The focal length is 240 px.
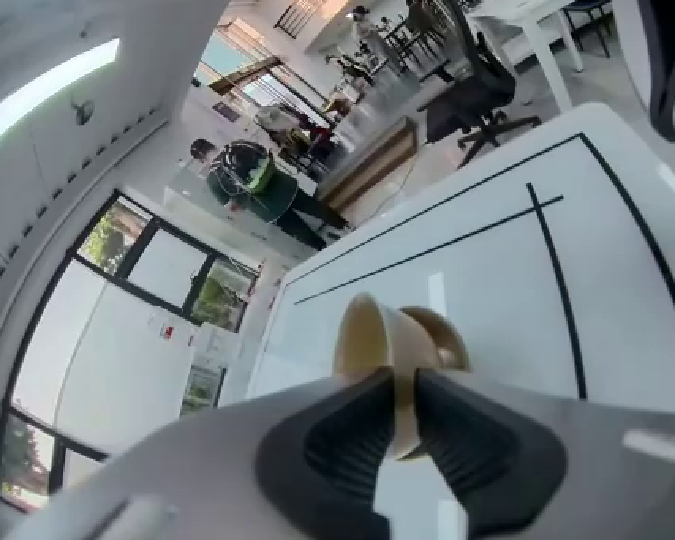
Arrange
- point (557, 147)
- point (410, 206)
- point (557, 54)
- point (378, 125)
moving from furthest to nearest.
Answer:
point (378, 125)
point (557, 54)
point (410, 206)
point (557, 147)

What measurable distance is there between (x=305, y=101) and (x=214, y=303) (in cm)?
506.2

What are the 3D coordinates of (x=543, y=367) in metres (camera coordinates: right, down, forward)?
(0.145, 0.077, 0.127)

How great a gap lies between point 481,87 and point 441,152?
0.99 meters

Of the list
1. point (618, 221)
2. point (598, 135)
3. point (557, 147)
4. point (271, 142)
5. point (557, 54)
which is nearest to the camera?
point (618, 221)

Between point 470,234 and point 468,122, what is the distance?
117.9 centimetres

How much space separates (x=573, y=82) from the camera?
82.5cm

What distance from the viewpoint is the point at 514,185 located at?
0.21 m

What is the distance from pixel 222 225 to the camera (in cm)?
270.8

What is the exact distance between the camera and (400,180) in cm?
219.0

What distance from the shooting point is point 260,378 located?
57.4cm

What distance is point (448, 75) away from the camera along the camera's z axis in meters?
1.14

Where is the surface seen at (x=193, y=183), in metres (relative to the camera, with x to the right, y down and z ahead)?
(-1.674, -0.928, 2.544)

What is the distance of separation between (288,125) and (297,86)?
2194mm

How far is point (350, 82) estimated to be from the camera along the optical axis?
5.15m

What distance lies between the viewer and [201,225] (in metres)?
2.79

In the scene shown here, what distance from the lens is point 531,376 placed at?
0.13 metres

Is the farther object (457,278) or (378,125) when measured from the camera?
(378,125)

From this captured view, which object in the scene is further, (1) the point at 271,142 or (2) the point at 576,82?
(1) the point at 271,142

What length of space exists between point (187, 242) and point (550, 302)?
142.18 inches

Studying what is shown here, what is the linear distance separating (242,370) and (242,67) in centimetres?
594.7

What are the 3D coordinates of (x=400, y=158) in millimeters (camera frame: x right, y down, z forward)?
(626, -1178, 2269)

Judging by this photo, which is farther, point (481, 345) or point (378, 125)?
point (378, 125)
